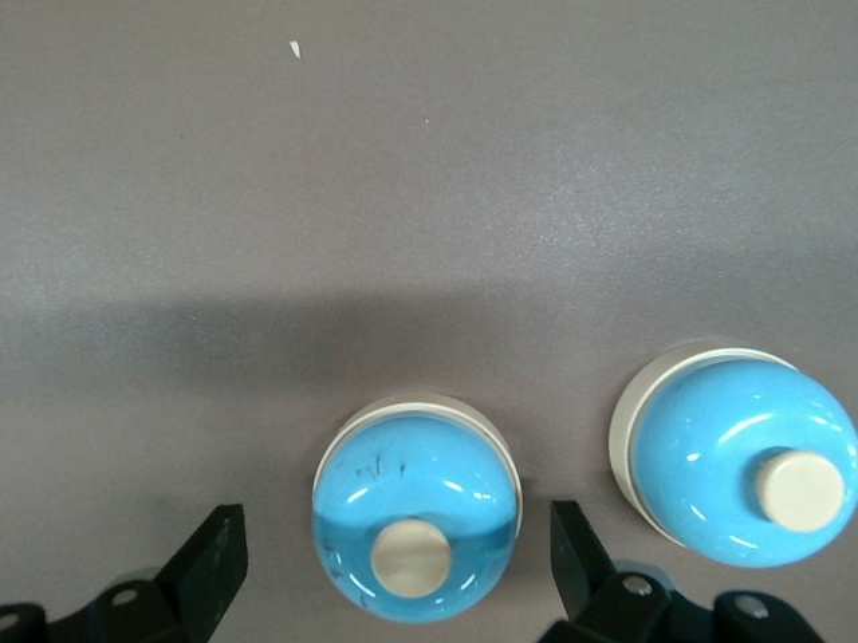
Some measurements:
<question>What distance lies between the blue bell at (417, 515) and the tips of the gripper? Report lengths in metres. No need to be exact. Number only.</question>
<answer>0.04</answer>
